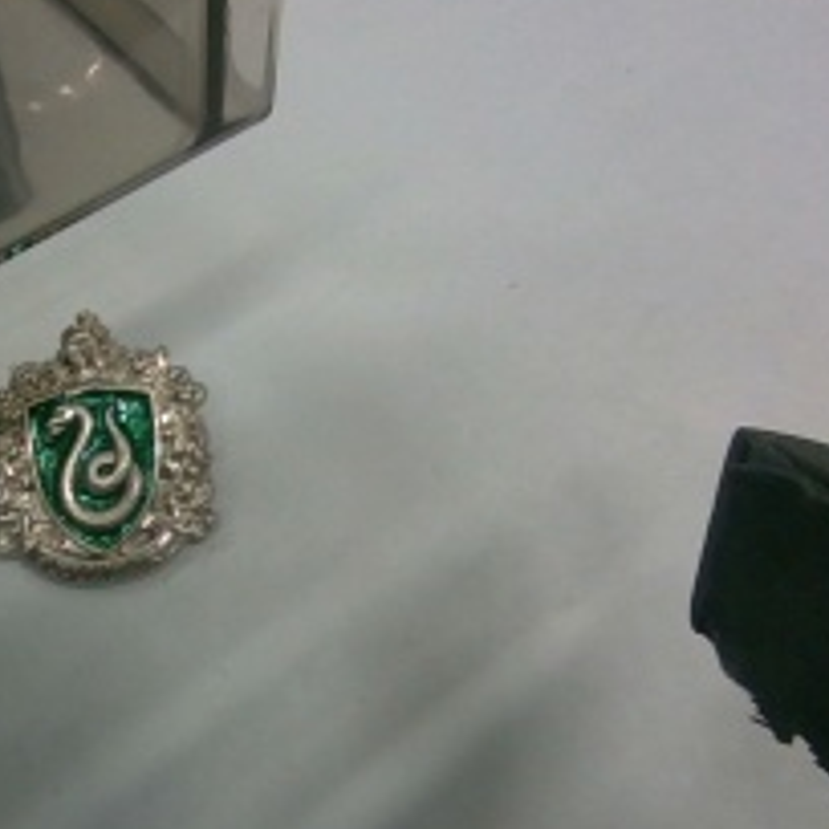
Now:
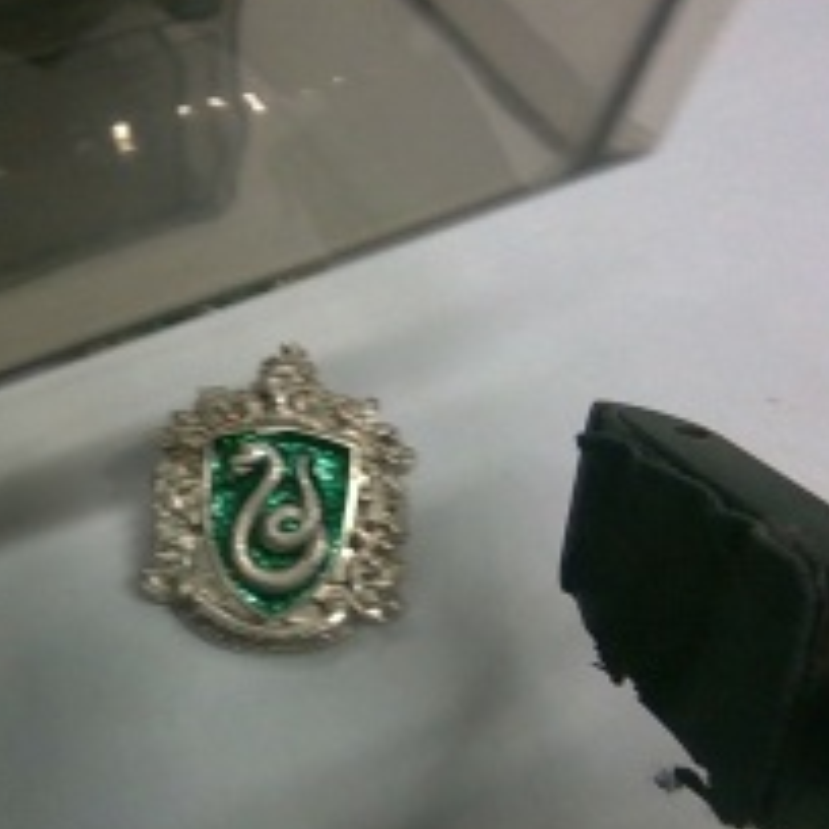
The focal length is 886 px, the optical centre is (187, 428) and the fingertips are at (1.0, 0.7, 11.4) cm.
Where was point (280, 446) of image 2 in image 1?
[87, 403]
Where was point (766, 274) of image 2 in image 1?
[498, 177]
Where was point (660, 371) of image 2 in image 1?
[418, 278]
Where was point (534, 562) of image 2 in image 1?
[327, 460]
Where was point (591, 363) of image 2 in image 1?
[360, 281]
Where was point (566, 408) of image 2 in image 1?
[344, 321]
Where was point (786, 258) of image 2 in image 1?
[514, 159]
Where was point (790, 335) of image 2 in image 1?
[523, 226]
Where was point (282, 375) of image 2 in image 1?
[79, 342]
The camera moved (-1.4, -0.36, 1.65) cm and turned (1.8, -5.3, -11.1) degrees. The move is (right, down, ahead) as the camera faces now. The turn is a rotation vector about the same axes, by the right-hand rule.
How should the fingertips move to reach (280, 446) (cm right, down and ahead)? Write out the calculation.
In image 1: (87, 403)
Lens distortion: small
Corrected for the turn = (87, 403) rotated by (-1.8, 5.3, 11.1) degrees = (173, 420)
Shift in x = 173 - 280 = -107 px
Pixels from centre = 173 - 187 = -14 px
Depth = (focal length * move right - pixels from centre * move ahead) / shift = (886 * (-1.4) - (-14) * 1.65) / (-107) = (-1240.4 - (-23.1)) / (-107) = -1217.3 / (-107) = 11.4 cm
Right of the camera = (x - centre x) * depth / focal length = (280 - 187) * 11.4 / 886 = 1.2 cm
Down from the camera = (y - centre y) * depth / focal length = (446 - 428) * 11.4 / 886 = 0.2 cm
From the fingertips = (right, down, depth) - fingertips = (1.2, 0.2, 11.4) - (1.0, 0.7, 11.4) = (0.2, -0.5, 0.0) cm
Would closing now pinch that exact spot? yes
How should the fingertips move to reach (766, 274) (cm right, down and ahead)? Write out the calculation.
In image 1: (498, 177)
Lens distortion: small
Corrected for the turn = (498, 177) rotated by (-1.8, 5.3, 11.1) degrees = (632, 272)
Shift in x = 632 - 766 = -134 px
Pixels from centre = 632 - 187 = 445 px
Depth = (focal length * move right - pixels from centre * move ahead) / shift = (886 * (-1.4) - 445 * 1.65) / (-134) = (-1240.4 - 734.25) / (-134) = -1974.65 / (-134) = 14.7 cm
Right of the camera = (x - centre x) * depth / focal length = (766 - 187) * 14.7 / 886 = 9.6 cm
Down from the camera = (y - centre y) * depth / focal length = (274 - 428) * 14.7 / 886 = -2.6 cm
From the fingertips = (right, down, depth) - fingertips = (9.6, -2.6, 14.7) - (1.0, 0.7, 11.4) = (8.6, -3.3, 3.3) cm
Would closing now pinch that exact spot? no
